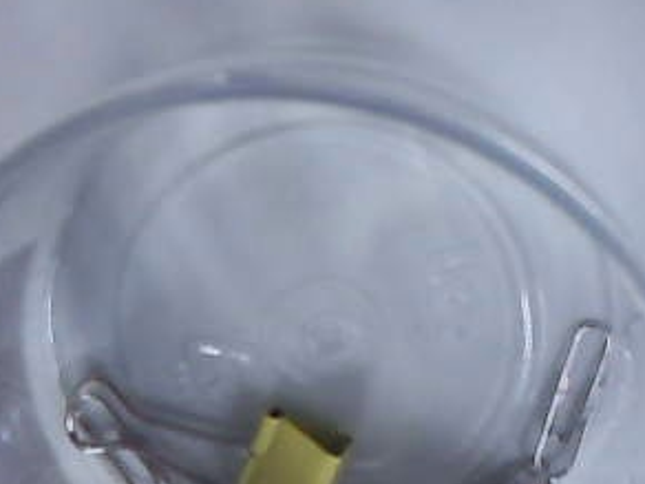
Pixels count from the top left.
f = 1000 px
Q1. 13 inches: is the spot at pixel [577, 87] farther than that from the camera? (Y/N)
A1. N

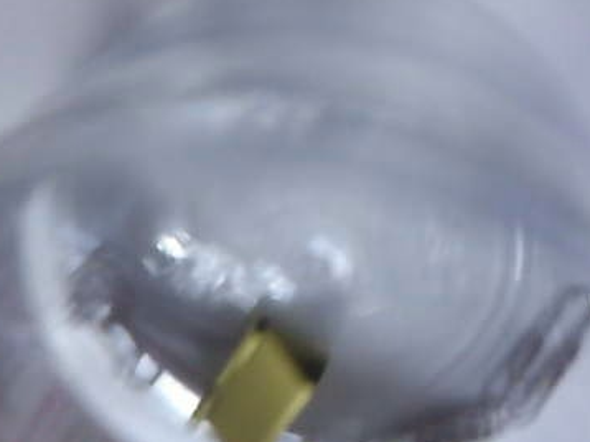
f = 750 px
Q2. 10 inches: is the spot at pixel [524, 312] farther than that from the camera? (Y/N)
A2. N

